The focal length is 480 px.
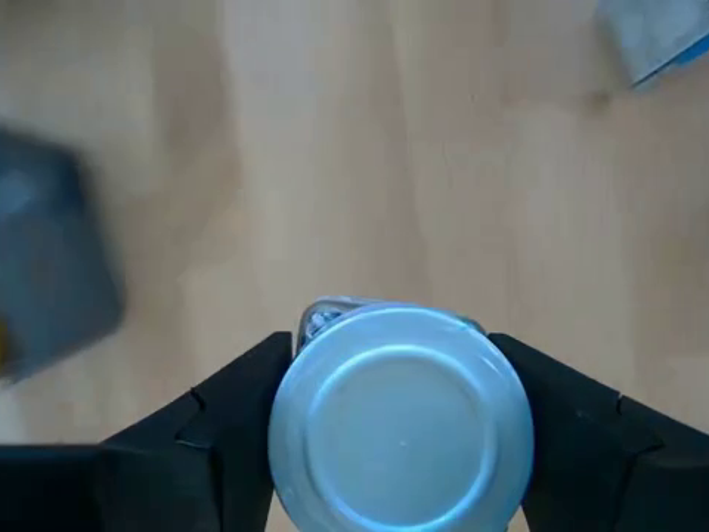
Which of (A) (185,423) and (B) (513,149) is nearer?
(A) (185,423)

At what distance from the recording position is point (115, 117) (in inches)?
11.02

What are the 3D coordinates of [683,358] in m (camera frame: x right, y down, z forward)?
(0.158, 0.045, 0.232)

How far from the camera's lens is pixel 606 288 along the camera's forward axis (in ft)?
0.774

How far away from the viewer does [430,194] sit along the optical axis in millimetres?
248

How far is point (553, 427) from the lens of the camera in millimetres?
76

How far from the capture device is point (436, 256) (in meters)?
0.251

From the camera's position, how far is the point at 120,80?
277mm

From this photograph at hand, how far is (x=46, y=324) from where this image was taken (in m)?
0.224

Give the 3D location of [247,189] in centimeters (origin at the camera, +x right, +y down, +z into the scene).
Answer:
(-6.0, -4.3, 26.8)

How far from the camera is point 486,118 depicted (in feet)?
0.786

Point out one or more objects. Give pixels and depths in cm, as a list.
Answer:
- small jar (399, 418): 7.6 cm

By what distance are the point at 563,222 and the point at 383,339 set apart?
0.189m

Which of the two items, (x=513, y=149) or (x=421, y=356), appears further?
(x=513, y=149)

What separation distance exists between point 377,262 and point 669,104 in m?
0.156

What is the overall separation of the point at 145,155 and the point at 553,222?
0.753 feet

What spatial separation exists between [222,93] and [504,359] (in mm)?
238

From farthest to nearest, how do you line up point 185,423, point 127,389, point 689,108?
point 127,389 > point 689,108 > point 185,423
